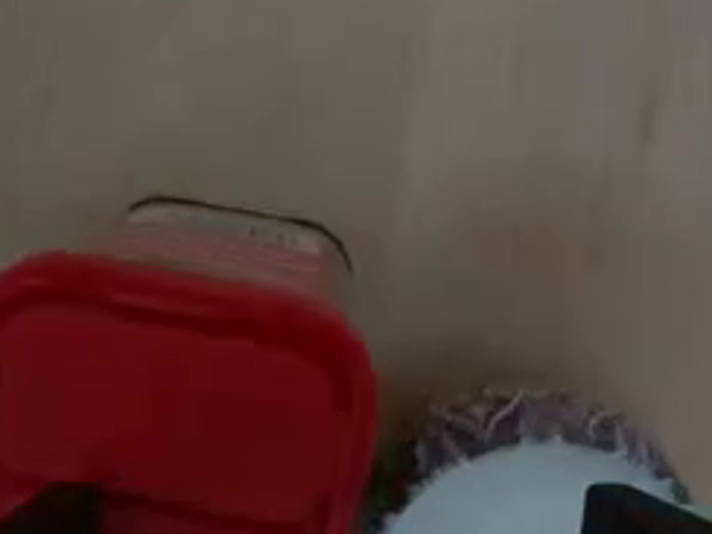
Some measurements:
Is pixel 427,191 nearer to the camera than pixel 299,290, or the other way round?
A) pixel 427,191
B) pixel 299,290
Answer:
B) pixel 299,290
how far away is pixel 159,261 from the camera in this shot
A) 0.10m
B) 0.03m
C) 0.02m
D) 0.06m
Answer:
A) 0.10m
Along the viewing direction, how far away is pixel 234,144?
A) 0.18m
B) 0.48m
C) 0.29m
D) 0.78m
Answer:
A) 0.18m
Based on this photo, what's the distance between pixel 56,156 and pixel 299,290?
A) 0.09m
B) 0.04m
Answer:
A) 0.09m
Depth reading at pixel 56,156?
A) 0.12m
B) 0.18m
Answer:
B) 0.18m
